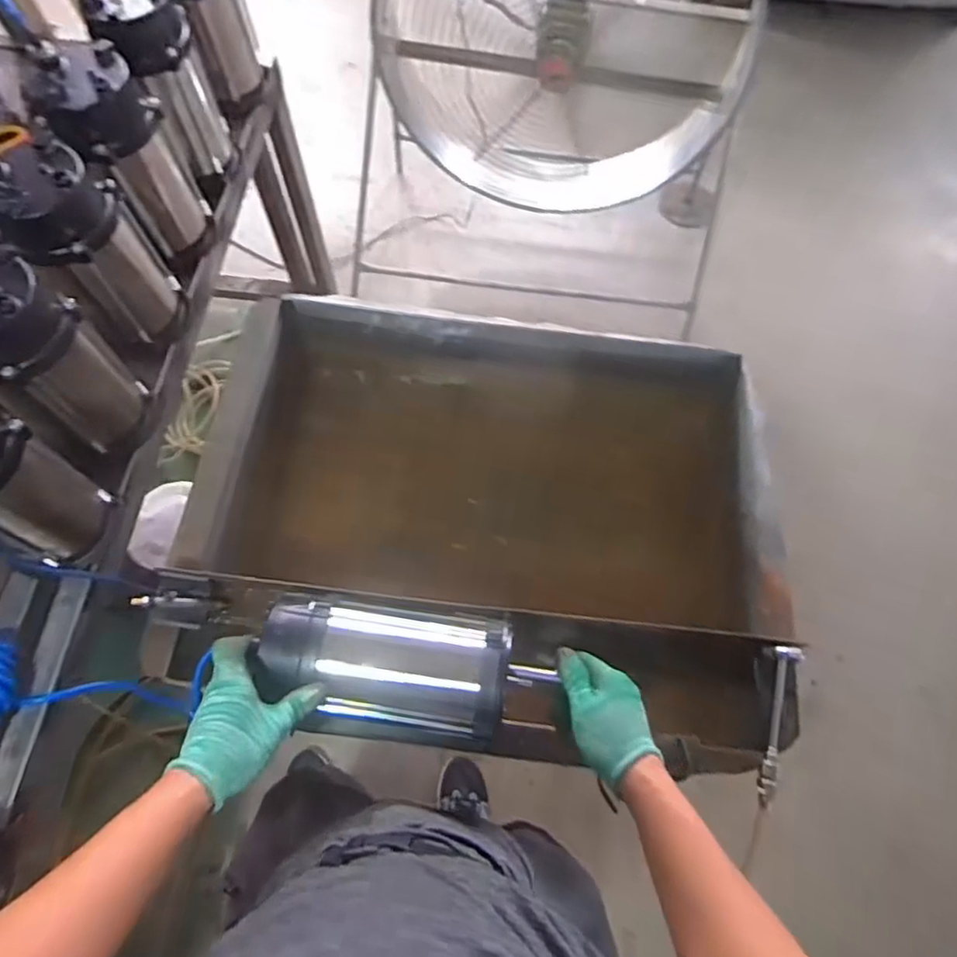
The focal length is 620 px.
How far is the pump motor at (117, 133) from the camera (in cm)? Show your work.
Edges: (30, 53), (202, 235)
Physical size ≈ 33.9 cm
Size in the image = √((202 - 30)² + (235 - 53)²) = 250 px
Distance from the camera = focal length × physical size / size in the image = 620 × 33.9 / 250 = 84.1 cm
